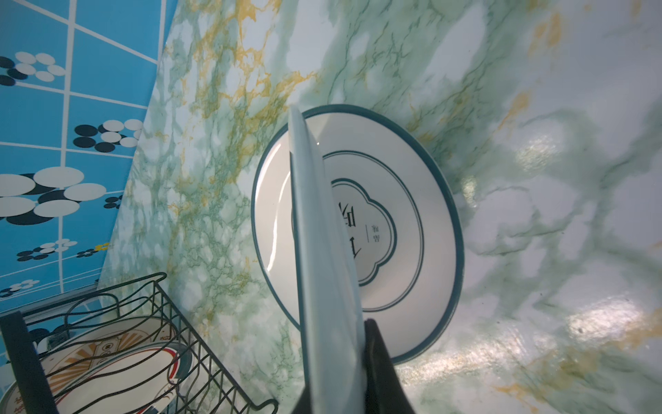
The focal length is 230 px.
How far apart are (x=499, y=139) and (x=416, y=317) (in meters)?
0.113

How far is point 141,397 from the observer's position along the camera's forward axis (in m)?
0.356

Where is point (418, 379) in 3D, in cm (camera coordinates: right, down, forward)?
(5.3, 12.9, 17.9)

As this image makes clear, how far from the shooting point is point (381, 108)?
0.537 feet

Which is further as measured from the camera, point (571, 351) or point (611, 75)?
point (571, 351)

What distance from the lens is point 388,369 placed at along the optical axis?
6.9 centimetres

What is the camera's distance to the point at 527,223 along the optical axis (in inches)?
5.13

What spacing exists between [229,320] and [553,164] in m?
0.373

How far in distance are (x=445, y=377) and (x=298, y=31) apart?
276 millimetres

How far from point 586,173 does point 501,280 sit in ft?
0.225

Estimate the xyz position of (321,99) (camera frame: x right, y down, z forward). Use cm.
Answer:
(-2.3, -7.8, 18.8)

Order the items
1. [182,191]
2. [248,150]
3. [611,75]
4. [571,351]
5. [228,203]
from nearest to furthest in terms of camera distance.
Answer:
[611,75]
[571,351]
[248,150]
[228,203]
[182,191]

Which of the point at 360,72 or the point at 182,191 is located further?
the point at 182,191

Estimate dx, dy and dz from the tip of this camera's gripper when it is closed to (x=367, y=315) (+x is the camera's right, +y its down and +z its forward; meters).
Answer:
(0.015, 0.033, 0.086)

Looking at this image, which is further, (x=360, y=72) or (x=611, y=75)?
(x=360, y=72)

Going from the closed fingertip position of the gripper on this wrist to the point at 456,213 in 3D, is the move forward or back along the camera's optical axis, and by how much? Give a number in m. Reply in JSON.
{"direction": "forward", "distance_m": 0.032}

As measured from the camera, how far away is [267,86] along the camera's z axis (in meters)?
0.216

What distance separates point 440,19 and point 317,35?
0.092 metres

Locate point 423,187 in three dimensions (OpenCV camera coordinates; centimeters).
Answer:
(4.4, -0.8, 13.8)

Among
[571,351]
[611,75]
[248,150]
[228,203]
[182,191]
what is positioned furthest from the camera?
[182,191]

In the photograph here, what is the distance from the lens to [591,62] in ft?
0.357

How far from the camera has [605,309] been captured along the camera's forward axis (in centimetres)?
11.8

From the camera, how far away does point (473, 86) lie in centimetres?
13.4

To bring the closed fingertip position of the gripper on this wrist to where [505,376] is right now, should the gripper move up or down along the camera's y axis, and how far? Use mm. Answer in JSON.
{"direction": "down", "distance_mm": 54}

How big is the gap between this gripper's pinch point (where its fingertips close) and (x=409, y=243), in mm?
78

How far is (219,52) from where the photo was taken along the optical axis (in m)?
0.244
